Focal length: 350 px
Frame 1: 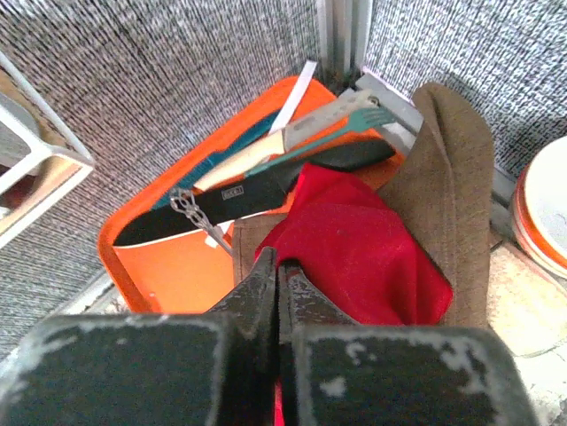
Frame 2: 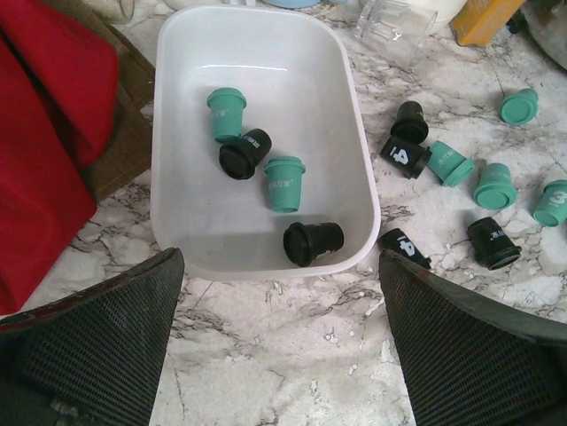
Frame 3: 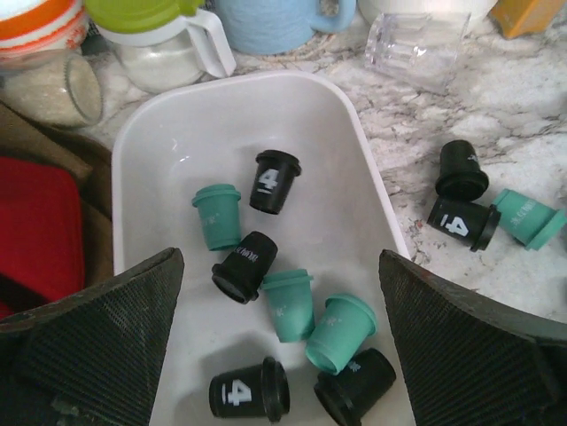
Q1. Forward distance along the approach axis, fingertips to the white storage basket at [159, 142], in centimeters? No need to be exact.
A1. 13

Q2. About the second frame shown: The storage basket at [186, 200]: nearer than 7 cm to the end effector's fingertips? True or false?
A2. false

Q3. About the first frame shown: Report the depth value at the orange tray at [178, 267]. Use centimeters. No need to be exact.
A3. 36

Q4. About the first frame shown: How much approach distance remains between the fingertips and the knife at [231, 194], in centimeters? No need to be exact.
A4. 17

